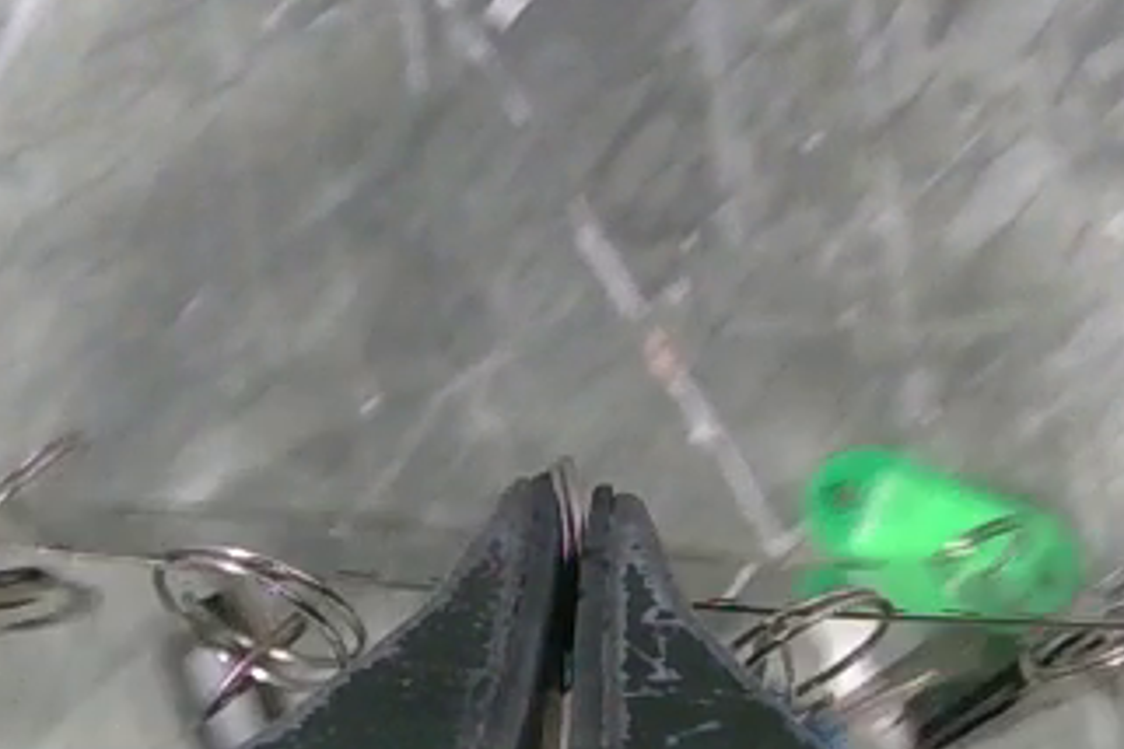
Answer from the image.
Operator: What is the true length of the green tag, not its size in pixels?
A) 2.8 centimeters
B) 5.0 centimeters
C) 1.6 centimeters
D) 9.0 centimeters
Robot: B
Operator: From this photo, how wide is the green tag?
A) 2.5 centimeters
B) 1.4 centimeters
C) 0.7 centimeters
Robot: A
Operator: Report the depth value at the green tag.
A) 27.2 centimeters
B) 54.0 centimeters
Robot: A
